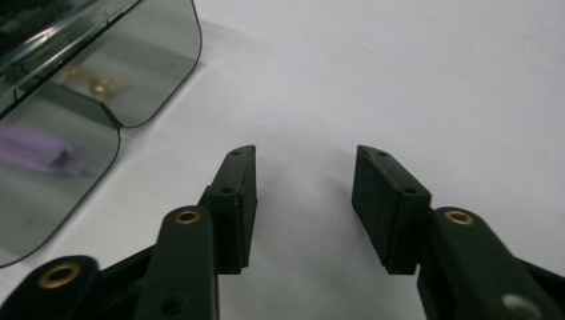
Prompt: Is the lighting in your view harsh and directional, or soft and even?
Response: Soft and fairly even

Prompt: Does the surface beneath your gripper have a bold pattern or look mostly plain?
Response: It looks mostly plain, with no bold pattern.

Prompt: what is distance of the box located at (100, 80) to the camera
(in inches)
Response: 3.8

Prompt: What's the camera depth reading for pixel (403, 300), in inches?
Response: 3.6

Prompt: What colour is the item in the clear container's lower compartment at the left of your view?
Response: Light purple

